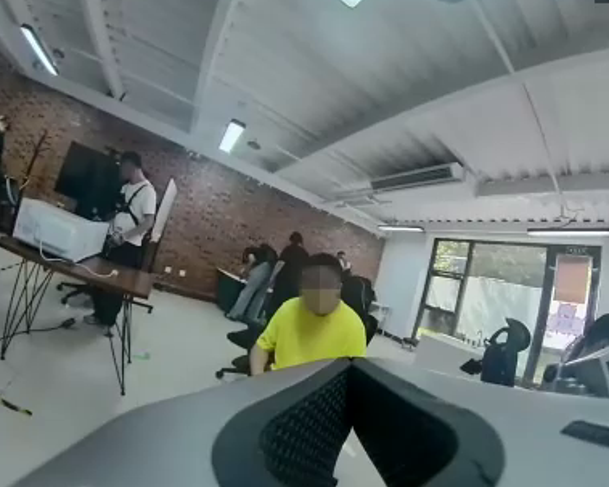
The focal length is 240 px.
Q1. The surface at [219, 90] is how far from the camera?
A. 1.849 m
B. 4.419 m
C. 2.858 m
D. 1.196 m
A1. C

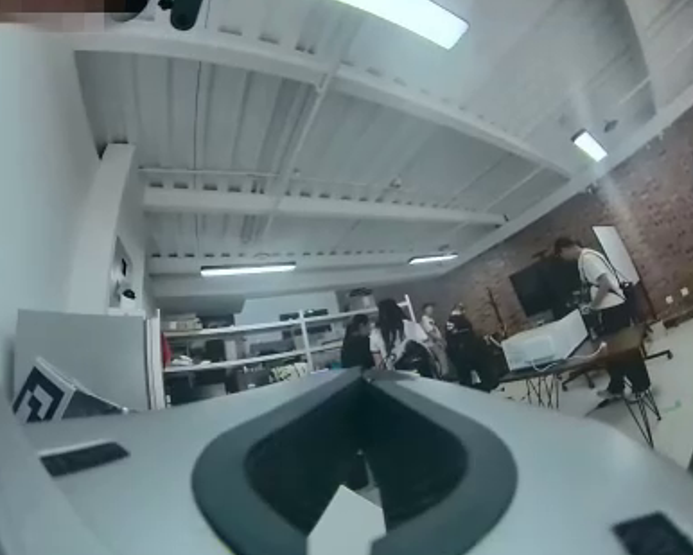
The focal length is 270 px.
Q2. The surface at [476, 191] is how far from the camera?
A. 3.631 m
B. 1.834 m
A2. A

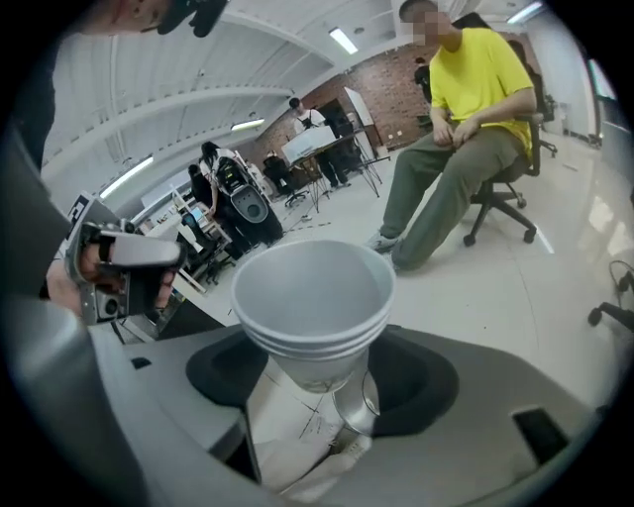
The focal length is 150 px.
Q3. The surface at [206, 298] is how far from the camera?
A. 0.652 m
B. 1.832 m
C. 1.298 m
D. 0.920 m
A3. B

